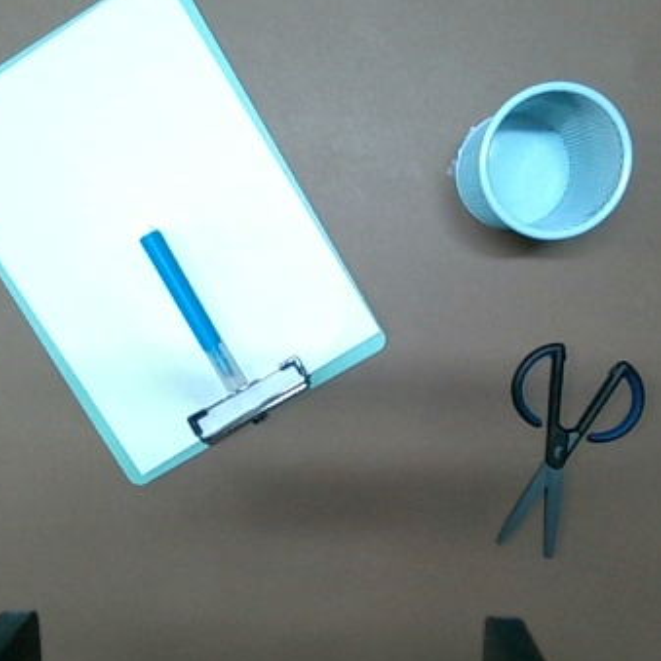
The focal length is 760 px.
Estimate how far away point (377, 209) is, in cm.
53.9
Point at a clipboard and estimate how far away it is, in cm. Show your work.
Location: (116, 133)
Edge pixels: (20, 307), (277, 152)
Apparent span = √((277 − 20)² + (307 − 152)²) = 300 px
True span ≈ 22.0 cm
Distance from the camera = focal length × true span / apparent span = 760 × 22.0 / 300 = 55.7 cm
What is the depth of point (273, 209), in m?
0.539
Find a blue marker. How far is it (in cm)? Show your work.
Location: (160, 252)
Edge pixels: (148, 233), (238, 388)
Apparent span = √((238 − 148)² + (388 − 233)²) = 179 px
True span ≈ 12.8 cm
Distance from the camera = focal length × true span / apparent span = 760 × 12.8 / 179 = 54.3 cm
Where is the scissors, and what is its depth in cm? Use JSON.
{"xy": [550, 476], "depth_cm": 56.2}
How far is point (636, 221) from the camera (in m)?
0.535
